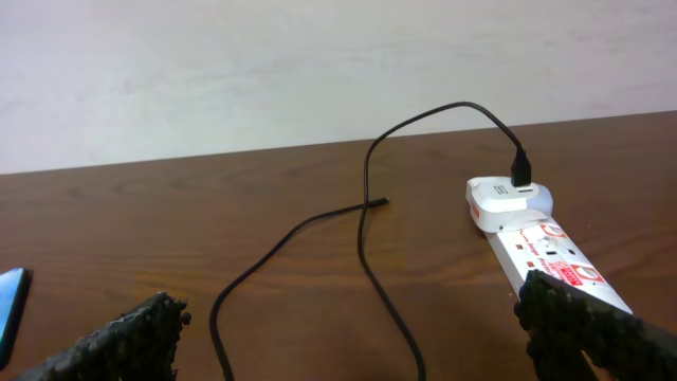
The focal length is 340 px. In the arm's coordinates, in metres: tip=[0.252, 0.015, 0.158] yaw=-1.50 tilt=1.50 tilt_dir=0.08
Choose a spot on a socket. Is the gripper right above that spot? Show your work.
Socket: at (550, 254)
Where the gripper would land: below the image
Gap right in the image ~ 0.169 m
Gap up in the image ~ 0.163 m
Image right, in the arm's axes = (cos(yaw), sin(yaw)) = (cos(-1.50), sin(-1.50)) = (0.071, -0.997)
Image up, in the arm's axes = (-sin(yaw), cos(yaw)) = (0.997, 0.071)
Move = gap right * image right + gap up * image up = 0.169 * (0.071, -0.997) + 0.163 * (0.997, 0.071) = (0.175, -0.157) m
New position = tip + move = (0.252, 0.015) + (0.175, -0.157) = (0.427, -0.142) m
Distance to move = sqrt(0.175**2 + (-0.157)**2) = 0.235 m
Lined up (within 0.02 m)? 0.235 >= 0.02, so no
